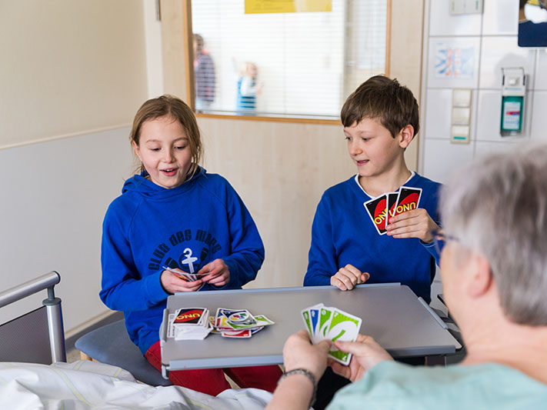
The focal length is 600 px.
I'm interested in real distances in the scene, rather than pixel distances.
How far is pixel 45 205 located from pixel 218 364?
2.07 metres

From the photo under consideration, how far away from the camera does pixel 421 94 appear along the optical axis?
3094mm

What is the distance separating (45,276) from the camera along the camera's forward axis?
76.5 inches

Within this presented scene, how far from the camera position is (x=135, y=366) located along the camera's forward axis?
203 cm

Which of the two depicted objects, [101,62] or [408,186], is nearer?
[408,186]

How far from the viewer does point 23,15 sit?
2952 millimetres

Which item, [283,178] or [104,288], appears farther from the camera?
[283,178]

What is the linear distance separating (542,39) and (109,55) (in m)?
2.30

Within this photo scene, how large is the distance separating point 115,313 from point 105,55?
5.07 ft

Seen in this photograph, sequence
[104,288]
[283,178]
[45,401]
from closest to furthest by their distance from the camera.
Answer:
[45,401]
[104,288]
[283,178]

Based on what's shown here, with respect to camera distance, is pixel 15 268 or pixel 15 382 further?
pixel 15 268

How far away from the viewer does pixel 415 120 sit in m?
2.17

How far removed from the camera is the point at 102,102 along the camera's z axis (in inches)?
136

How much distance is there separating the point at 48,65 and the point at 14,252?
970 millimetres

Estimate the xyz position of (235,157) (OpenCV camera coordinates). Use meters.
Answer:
(-0.23, -0.29, 3.67)

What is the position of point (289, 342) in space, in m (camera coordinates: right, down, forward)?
(0.03, 0.30, 1.30)

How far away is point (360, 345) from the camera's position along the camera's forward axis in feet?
4.35

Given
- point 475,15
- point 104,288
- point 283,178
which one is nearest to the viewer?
point 104,288

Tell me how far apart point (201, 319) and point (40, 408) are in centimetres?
43

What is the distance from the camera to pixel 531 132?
294cm

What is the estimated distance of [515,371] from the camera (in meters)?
0.87

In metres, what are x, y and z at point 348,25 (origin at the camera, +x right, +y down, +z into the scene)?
(0.40, -0.96, 3.25)

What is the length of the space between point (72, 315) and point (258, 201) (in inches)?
49.2
